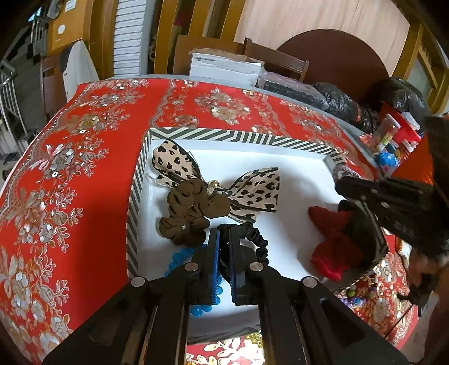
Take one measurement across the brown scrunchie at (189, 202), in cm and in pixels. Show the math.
Actual size ≈ 5.7 cm
Opposite edges: (172, 242), (206, 192)
Size in the image = √((206 - 172)² + (242 - 192)²) = 60 px
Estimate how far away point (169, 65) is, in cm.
78.4
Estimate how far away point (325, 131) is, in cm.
42.9
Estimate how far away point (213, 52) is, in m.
0.599
